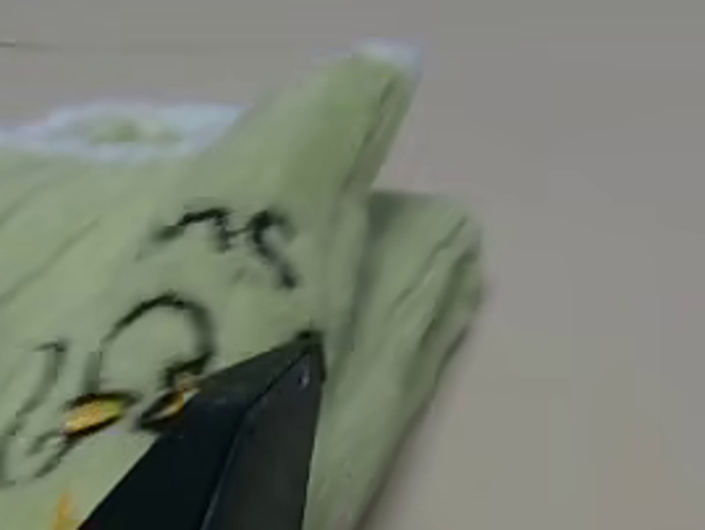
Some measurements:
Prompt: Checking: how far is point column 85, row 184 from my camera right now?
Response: About 188mm

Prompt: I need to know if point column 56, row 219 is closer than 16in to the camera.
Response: Yes

